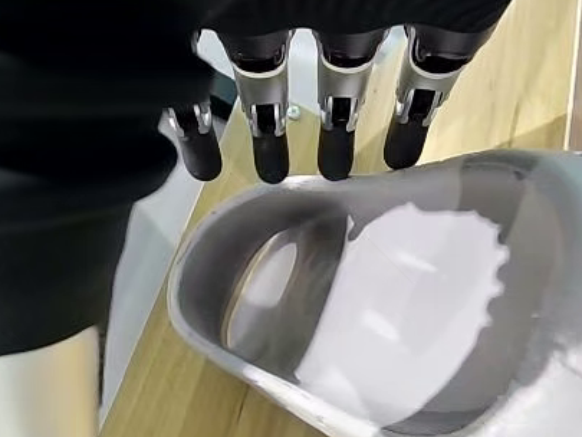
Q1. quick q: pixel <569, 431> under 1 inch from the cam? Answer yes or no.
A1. no

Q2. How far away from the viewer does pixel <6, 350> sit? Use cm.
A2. That's 6 centimeters.

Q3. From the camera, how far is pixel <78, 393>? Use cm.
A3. It's about 7 centimeters away.

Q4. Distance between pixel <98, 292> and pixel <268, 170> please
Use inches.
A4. I'd say 5 inches.

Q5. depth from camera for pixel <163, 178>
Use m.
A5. I'd say 0.07 meters.

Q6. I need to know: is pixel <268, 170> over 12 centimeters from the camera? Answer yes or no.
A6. yes

